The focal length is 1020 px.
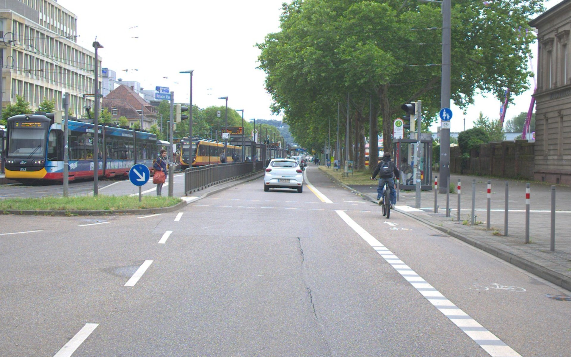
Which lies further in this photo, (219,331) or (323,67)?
(323,67)

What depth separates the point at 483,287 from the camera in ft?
44.1

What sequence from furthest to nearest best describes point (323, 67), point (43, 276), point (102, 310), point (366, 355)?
point (323, 67) → point (43, 276) → point (102, 310) → point (366, 355)

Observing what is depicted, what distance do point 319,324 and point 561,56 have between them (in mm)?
52563

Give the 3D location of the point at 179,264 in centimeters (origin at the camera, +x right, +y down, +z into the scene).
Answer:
(-154, 131, 1509)

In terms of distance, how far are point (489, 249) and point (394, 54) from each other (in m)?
40.4

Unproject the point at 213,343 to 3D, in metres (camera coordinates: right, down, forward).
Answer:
(-0.60, 1.43, 8.69)

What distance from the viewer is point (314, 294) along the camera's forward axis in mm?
12225

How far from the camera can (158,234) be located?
66.6ft

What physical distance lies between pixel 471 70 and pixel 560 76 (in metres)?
5.67

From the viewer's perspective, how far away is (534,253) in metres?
17.7

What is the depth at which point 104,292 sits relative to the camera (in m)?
11.9

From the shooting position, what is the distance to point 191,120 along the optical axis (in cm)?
3326

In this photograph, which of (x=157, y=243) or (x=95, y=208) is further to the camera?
(x=95, y=208)

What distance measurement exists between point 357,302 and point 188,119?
22049mm

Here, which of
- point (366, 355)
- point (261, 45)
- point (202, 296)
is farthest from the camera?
point (261, 45)

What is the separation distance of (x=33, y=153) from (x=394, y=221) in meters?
26.8

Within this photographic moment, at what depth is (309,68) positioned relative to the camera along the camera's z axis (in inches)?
2497

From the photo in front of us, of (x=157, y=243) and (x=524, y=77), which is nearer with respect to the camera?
(x=157, y=243)

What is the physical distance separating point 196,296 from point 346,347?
11.6ft

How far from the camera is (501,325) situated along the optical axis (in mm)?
10263

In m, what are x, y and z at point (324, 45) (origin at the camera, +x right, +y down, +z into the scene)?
(2.44, -7.66, 60.74)

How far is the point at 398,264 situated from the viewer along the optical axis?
633 inches
